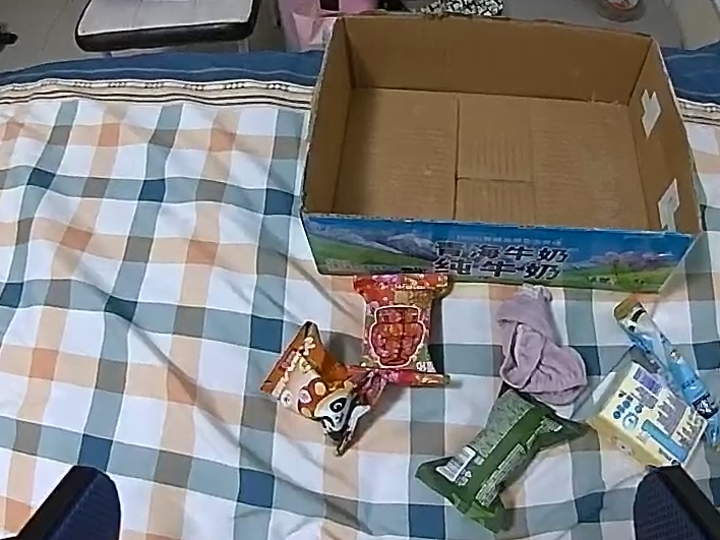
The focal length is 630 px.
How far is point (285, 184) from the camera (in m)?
0.630
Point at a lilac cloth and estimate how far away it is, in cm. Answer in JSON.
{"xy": [539, 353], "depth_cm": 51.4}
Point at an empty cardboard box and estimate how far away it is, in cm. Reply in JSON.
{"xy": [666, 124], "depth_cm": 55.3}
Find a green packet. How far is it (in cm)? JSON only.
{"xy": [493, 460], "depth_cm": 47.4}
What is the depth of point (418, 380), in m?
0.515
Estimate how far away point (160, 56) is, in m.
0.739
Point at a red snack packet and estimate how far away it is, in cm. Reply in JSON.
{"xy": [399, 330], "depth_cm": 53.7}
